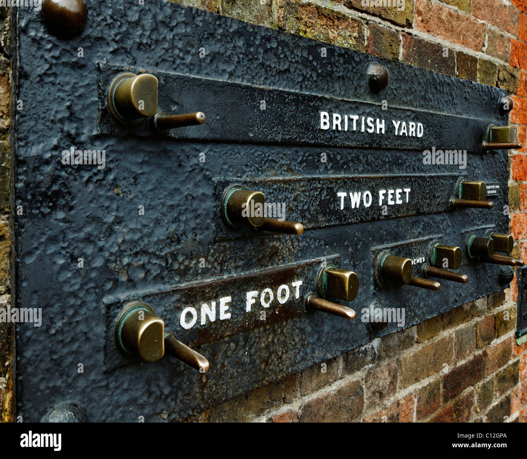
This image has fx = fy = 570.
Operator: How far is the red brick located at [335, 404] from where the picture was taken in cm? Return JSON.
Robot: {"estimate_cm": 107.5}
